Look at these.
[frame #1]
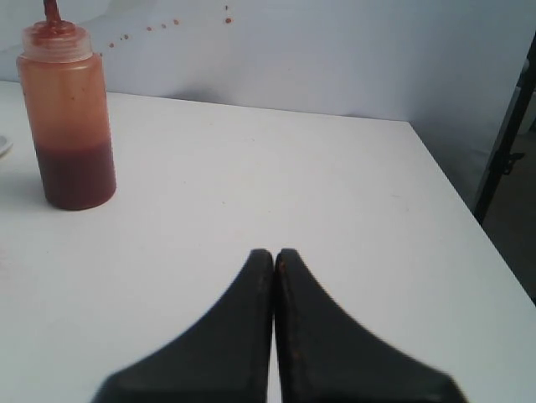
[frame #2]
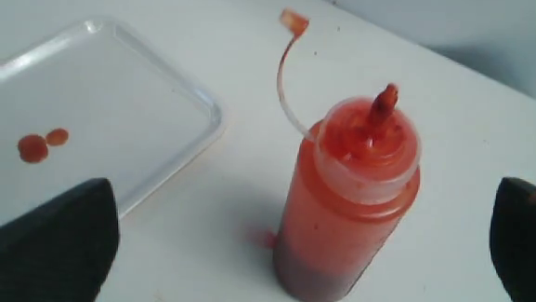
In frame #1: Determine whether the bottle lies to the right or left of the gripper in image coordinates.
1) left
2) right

1

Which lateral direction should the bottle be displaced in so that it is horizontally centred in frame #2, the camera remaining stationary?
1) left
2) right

1

